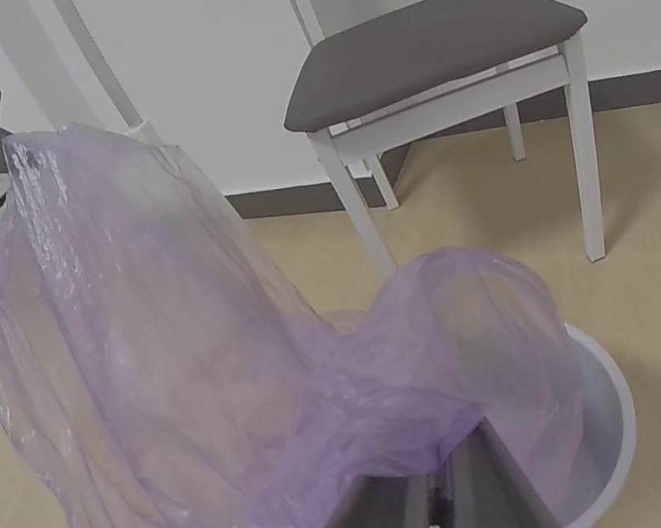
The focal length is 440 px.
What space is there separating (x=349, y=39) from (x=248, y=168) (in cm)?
55.0

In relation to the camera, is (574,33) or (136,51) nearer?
(574,33)

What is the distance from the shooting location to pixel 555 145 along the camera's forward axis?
3.017 ft

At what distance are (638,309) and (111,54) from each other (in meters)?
1.31

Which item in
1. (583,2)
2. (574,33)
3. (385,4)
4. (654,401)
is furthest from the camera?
(385,4)

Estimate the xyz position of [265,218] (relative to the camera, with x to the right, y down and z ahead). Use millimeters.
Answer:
(-187, -127, 1262)

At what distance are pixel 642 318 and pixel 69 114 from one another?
147.9 cm

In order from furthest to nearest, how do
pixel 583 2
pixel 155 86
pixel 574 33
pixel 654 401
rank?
pixel 155 86 > pixel 583 2 > pixel 654 401 > pixel 574 33

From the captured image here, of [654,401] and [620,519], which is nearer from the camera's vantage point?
[620,519]

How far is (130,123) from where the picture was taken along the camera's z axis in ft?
3.85

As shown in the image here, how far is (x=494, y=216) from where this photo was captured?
0.86 meters

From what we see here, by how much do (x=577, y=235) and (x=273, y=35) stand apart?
0.72 meters

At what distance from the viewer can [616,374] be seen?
32.0cm

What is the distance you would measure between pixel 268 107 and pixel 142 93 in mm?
397

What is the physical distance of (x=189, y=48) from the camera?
0.93 meters

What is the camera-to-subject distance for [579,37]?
0.42 meters

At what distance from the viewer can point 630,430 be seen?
0.29m

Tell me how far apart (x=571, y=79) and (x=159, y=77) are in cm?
96.6

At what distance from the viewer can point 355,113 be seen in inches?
18.54

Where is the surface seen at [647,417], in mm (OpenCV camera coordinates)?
(400, 220, 471)

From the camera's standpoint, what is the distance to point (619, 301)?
596 millimetres

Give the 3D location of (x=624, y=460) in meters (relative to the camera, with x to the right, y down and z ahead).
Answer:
(0.212, 0.161, 0.276)
